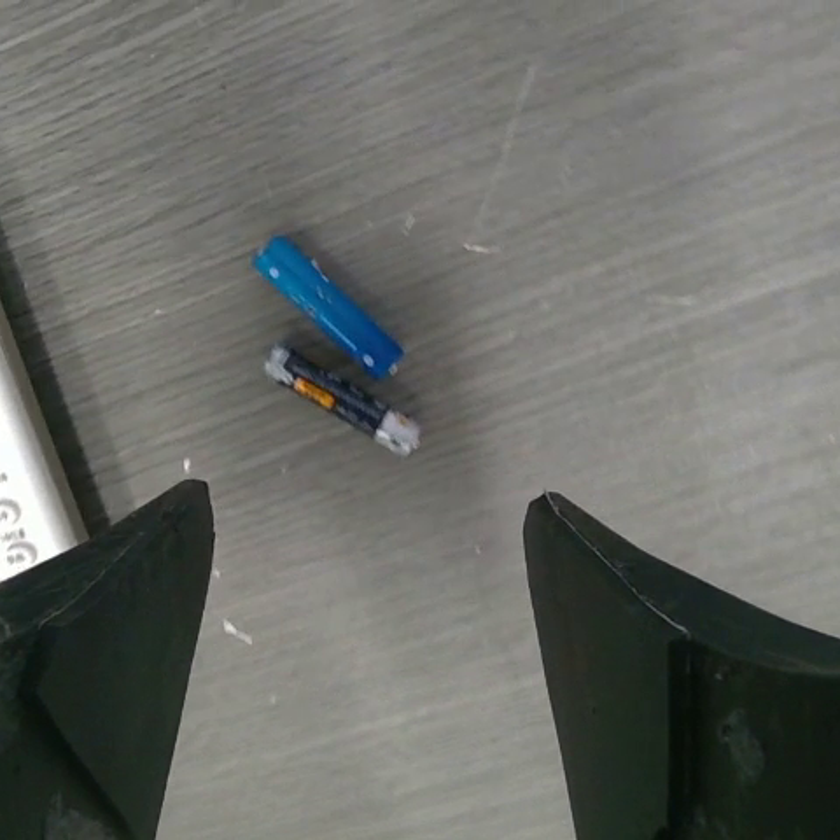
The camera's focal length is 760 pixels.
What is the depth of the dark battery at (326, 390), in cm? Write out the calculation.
Physical size ≈ 4.3 cm
Opposite edges: (269, 355), (417, 445)
Size in the image = √((417 - 269)² + (445 - 355)²) = 173 px
Distance from the camera = focal length · physical size / size in the image = 760 · 4.3 / 173 = 18.9 cm
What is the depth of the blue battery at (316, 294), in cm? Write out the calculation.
Physical size ≈ 4.3 cm
Opposite edges: (264, 247), (397, 367)
Size in the image = √((397 - 264)² + (367 - 247)²) = 179 px
Distance from the camera = focal length · physical size / size in the image = 760 · 4.3 / 179 = 18.3 cm
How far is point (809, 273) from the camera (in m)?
0.181
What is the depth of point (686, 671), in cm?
7.3
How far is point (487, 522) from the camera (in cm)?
20.2
